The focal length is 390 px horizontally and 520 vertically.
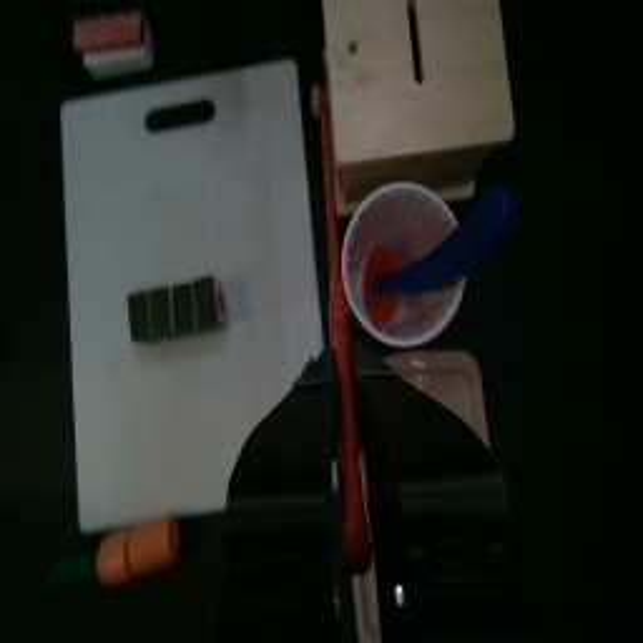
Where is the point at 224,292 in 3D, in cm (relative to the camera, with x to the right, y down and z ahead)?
(-11.0, -2.5, 43.3)

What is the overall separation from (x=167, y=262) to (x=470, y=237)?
322 millimetres

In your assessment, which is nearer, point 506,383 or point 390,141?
point 390,141

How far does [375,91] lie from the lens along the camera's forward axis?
0.332m

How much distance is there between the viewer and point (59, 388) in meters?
0.433

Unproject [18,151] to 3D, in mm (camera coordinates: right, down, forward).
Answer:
(-356, -149, 454)

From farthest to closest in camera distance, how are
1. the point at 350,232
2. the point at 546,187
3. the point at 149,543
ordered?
the point at 546,187 → the point at 149,543 → the point at 350,232

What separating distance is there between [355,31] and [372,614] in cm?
41.9

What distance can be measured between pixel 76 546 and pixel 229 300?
0.258m

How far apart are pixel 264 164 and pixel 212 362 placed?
17.6cm

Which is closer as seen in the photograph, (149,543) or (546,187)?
(149,543)

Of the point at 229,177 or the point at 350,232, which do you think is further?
the point at 229,177

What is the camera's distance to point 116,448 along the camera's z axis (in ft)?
1.398

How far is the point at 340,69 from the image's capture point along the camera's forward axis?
0.334m

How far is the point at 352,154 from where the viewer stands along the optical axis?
0.330m

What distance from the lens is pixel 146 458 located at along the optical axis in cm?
42.5

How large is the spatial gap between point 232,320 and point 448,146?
0.835ft

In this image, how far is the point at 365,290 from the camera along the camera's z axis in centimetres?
40.7

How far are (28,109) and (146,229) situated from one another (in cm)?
18.3

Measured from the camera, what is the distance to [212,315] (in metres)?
0.397

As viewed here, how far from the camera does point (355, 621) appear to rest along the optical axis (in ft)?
1.321

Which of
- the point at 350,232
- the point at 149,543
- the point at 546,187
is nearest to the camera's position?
the point at 350,232

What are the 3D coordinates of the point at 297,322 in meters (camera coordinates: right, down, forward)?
(-0.029, 0.000, 0.429)
